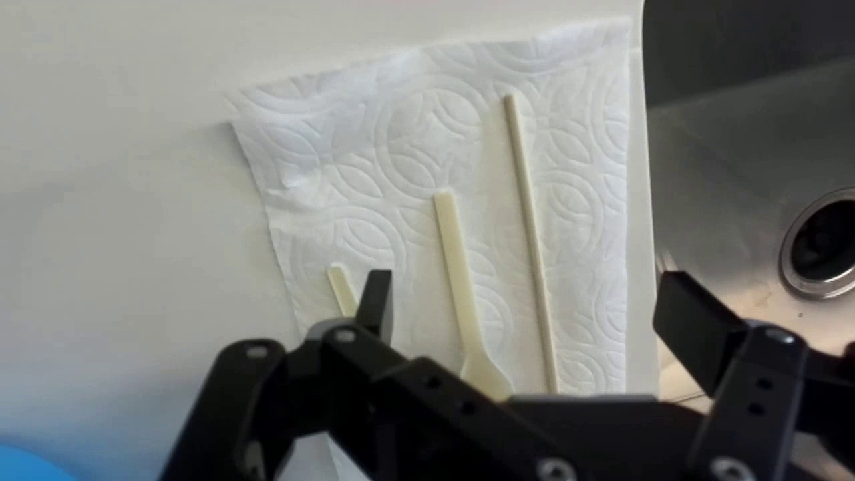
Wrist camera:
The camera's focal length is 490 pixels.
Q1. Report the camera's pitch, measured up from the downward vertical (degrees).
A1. around 22°

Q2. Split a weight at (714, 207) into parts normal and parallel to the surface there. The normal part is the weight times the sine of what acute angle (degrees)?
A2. around 87°

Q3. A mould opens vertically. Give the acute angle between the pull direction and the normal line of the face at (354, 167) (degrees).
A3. around 2°

